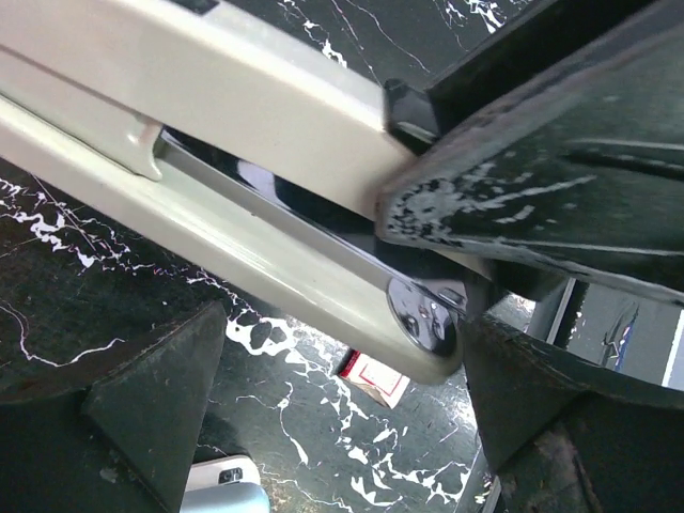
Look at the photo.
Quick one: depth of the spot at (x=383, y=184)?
3.3 inches
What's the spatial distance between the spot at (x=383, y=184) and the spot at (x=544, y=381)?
2.1 inches
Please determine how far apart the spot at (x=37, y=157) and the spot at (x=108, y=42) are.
1.1 inches
